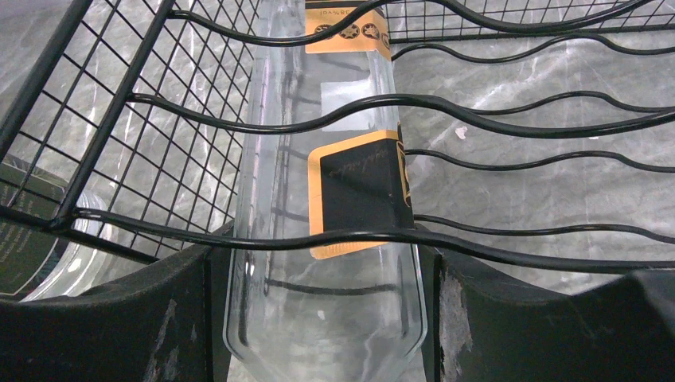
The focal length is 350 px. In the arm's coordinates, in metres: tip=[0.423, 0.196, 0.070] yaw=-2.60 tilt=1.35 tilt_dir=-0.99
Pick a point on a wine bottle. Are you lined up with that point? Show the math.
Wine bottle: pixel (327, 278)
Where the gripper would land, going straight down: (330, 232)
Gap right in the image: about 0.005 m
Gap up in the image: about -0.024 m
Image right, in the arm's axes = (cos(yaw), sin(yaw)) = (cos(-2.60), sin(-2.60)) = (-0.857, -0.516)
Image up, in the arm's axes = (-sin(yaw), cos(yaw)) = (0.516, -0.857)
Move = gap right * image right + gap up * image up = 0.005 * (-0.857, -0.516) + (-0.024) * (0.516, -0.857) = (-0.017, 0.018) m
Target = tip + move = (0.423, 0.196) + (-0.017, 0.018) = (0.406, 0.214) m
Distance to move = sqrt((-0.017)^2 + 0.018^2) = 0.025 m
Lined up (within 0.02 m)? 0.025 >= 0.02, so no
